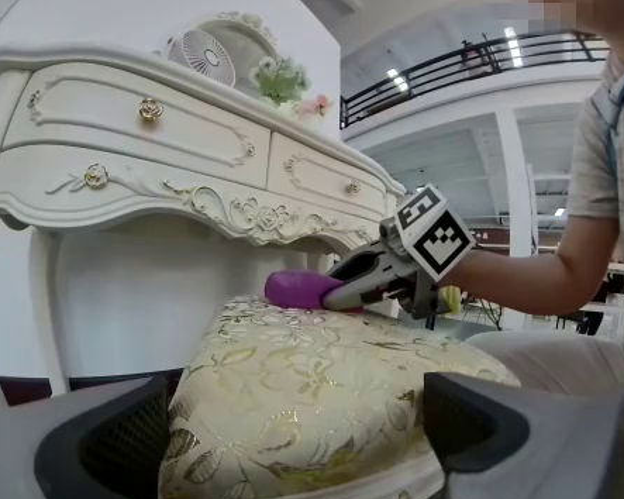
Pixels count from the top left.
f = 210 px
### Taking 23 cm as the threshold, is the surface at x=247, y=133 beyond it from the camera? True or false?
true

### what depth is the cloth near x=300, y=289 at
26.9 cm

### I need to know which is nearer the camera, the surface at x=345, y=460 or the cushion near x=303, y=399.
the surface at x=345, y=460

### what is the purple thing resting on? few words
the floral-patterned seat

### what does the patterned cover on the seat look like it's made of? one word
Fabric

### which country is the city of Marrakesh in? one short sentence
Marrakesh is in Morocco.

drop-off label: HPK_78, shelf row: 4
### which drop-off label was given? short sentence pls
The drop-off label is HPK_78.

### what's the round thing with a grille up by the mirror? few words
a small white fan

